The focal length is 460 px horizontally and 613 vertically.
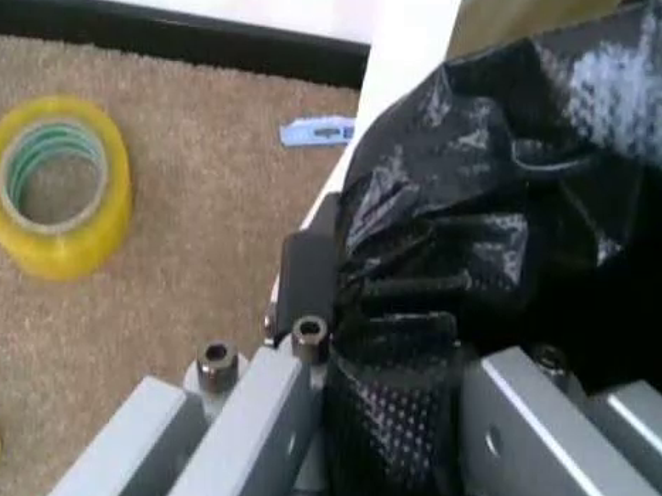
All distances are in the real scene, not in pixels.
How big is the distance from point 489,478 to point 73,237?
0.39m

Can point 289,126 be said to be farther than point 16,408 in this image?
Yes

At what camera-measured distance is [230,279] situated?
44.7cm

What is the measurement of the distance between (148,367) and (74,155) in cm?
17.2

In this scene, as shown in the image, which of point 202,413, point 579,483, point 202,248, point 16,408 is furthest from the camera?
point 202,248

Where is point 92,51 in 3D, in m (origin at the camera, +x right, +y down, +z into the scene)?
(-0.256, -0.158, 0.473)

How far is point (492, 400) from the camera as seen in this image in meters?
0.08

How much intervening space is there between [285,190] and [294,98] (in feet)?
0.29

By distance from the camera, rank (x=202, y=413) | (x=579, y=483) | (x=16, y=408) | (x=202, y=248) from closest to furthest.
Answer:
(x=579, y=483) → (x=202, y=413) → (x=16, y=408) → (x=202, y=248)

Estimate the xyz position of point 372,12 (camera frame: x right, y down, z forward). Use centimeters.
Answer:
(4.5, -19.4, 49.6)

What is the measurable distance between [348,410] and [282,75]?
468 millimetres

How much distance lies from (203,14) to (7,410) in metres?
0.33

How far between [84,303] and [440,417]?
1.304 feet

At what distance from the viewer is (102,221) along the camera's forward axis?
39.2 centimetres

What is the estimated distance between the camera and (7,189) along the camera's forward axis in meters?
0.38

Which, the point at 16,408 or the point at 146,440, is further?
the point at 16,408

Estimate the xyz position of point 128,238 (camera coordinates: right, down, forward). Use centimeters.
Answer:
(-19.4, -0.7, 42.9)

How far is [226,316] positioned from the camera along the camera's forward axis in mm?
436

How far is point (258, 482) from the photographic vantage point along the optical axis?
7.2cm

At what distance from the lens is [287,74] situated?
0.52m

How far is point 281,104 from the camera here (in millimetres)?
517

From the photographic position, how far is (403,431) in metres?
0.09
